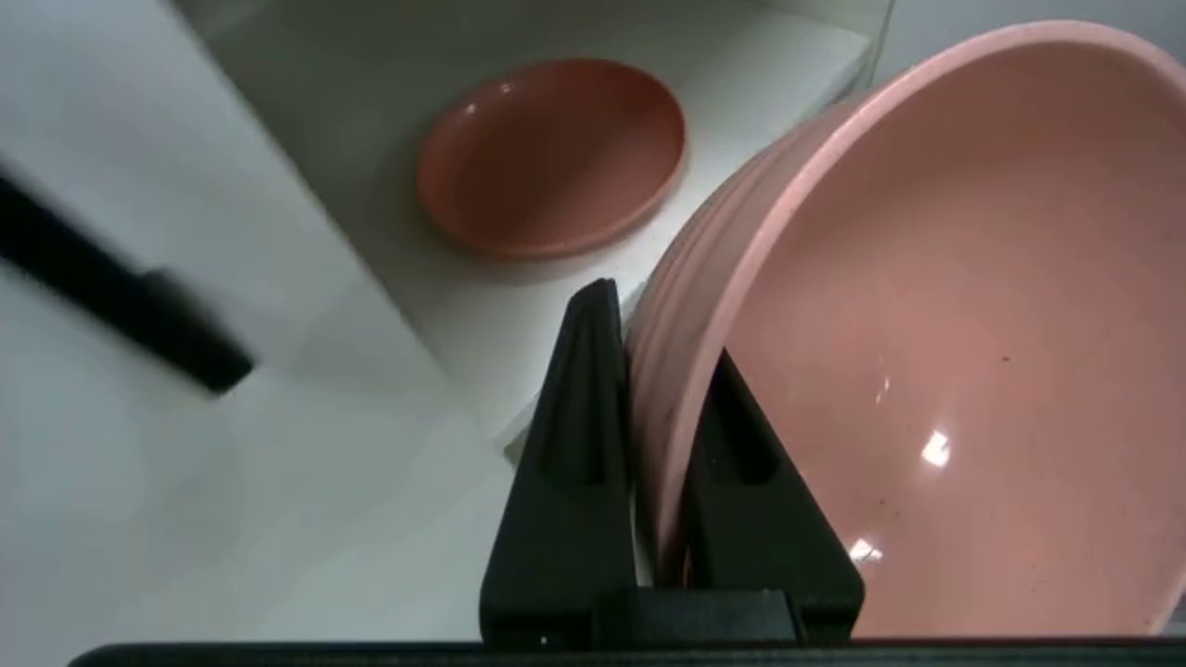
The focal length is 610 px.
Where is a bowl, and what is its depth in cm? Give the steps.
Position in the image: (558, 147)
Edges: (421, 159), (682, 159)
Span in pixels = 682 - 421 = 261 px
Physical span ≈ 17.0 cm
Distance from the camera = focal length × physical span / span in pixels = 610 × 17.0 / 261 = 39.7 cm
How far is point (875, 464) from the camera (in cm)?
17.4
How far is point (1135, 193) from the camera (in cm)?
13.2
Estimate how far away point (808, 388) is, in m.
0.167
